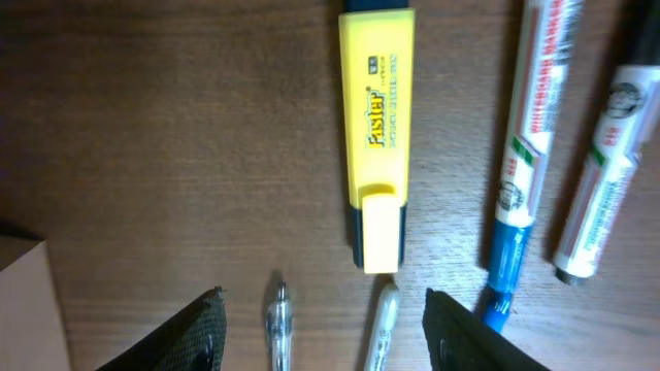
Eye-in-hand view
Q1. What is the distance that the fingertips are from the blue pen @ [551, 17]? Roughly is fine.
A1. 12 cm

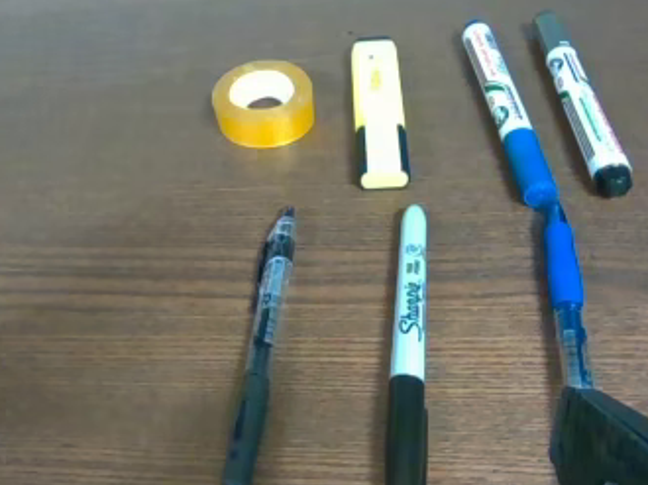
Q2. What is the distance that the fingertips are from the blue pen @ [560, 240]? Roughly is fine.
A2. 21 cm

